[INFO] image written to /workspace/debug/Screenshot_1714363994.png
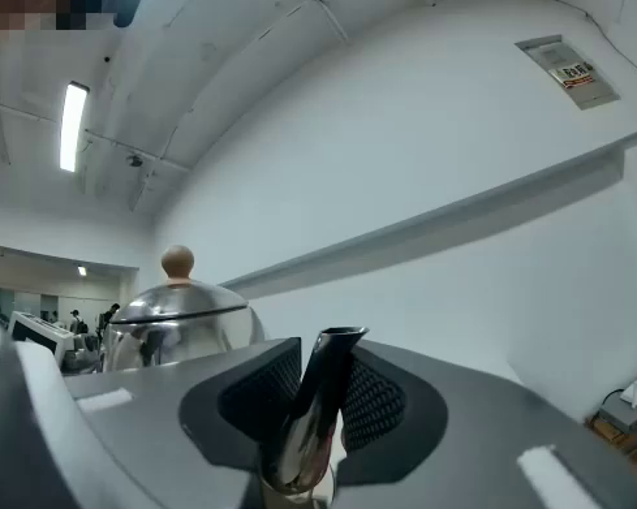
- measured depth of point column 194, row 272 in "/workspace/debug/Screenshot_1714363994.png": 1681 mm.
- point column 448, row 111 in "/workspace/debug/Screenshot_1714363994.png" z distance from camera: 666 mm.
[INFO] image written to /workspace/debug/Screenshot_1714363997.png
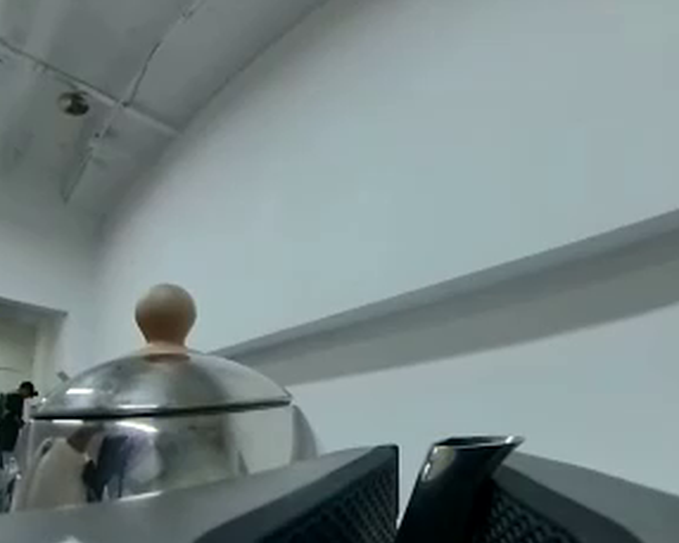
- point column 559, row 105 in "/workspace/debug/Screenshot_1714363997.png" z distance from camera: 659 mm.
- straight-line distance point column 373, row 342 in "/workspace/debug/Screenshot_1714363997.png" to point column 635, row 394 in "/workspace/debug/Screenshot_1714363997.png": 702 mm.
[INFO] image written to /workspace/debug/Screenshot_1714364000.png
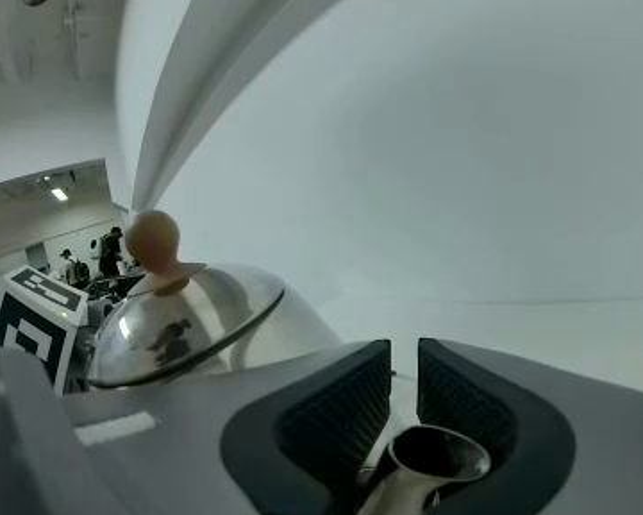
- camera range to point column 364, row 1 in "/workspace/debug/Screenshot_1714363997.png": 1337 mm.
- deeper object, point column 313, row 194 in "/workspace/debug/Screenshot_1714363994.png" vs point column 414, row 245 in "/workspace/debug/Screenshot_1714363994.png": Point column 313, row 194 in "/workspace/debug/Screenshot_1714363994.png".
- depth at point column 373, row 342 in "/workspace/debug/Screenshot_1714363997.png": 1047 mm.
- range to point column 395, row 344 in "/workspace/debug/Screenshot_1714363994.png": 854 mm.
